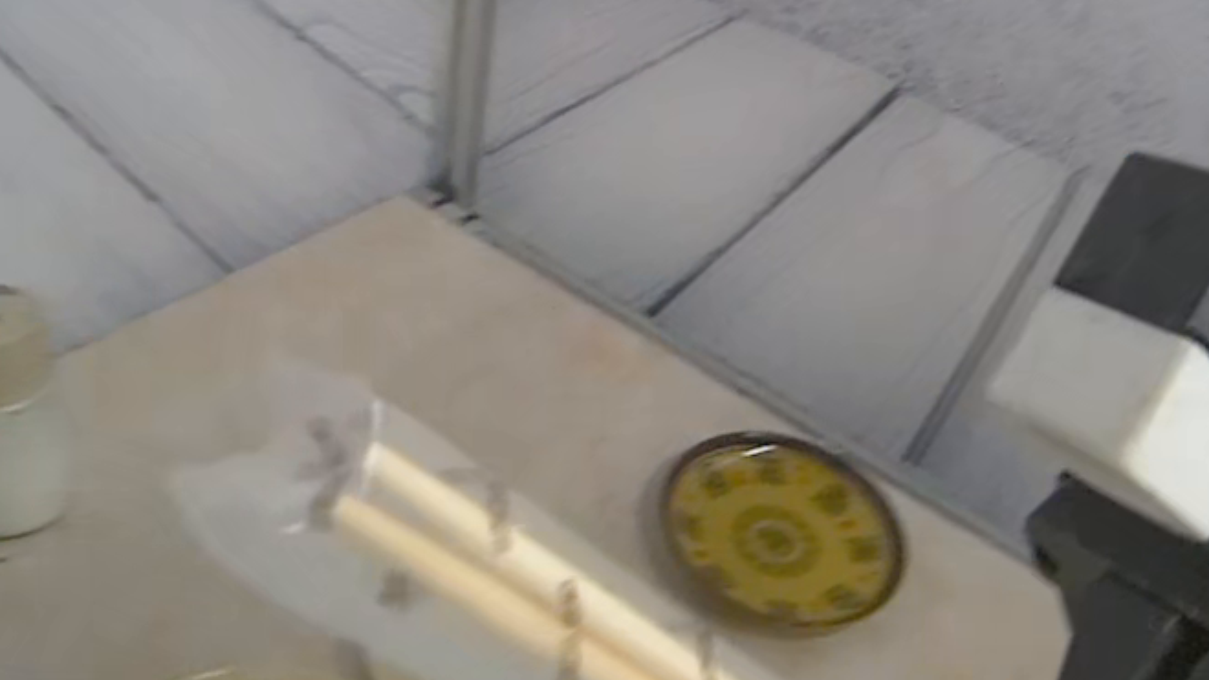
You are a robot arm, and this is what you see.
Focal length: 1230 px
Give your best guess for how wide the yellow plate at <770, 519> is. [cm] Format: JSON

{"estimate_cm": 14.5}

